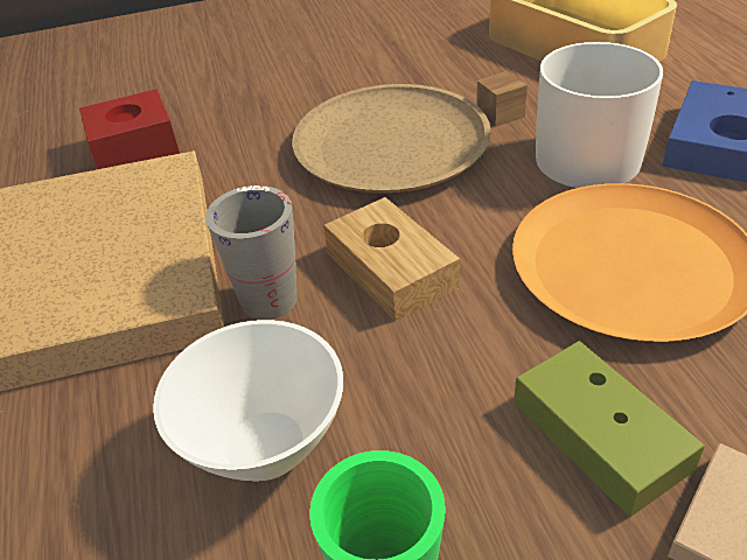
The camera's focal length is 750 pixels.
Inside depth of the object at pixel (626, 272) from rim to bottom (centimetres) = 0.9
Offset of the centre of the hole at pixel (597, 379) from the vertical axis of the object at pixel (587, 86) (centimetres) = 22.0
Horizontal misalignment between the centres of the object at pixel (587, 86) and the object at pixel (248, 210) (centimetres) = 25.0
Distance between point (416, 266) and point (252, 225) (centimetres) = 9.7
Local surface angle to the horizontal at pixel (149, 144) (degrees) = 90
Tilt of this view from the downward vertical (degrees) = 48
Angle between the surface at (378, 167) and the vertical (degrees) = 90
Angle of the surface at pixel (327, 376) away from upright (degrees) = 23
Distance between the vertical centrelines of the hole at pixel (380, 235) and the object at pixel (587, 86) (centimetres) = 17.8
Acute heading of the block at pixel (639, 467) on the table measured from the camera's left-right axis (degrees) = 58
